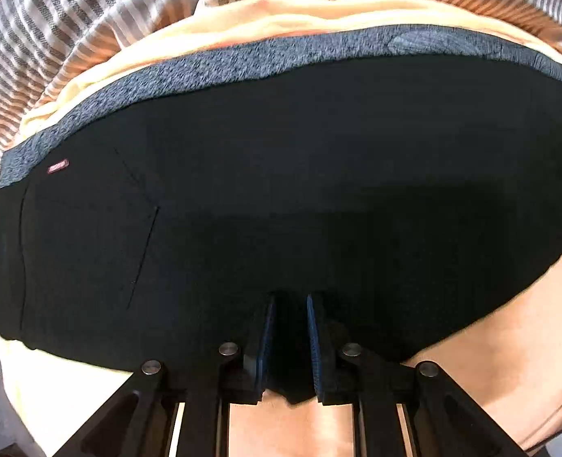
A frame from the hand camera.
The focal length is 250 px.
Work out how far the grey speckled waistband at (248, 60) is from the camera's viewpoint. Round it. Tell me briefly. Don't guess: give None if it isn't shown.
The camera is 0.13 m from the grey speckled waistband at (248, 60).

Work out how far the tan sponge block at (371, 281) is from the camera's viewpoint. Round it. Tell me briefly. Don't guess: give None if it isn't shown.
None

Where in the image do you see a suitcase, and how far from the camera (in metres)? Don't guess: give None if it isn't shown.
None

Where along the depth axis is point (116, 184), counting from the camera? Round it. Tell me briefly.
About 0.13 m from the camera.

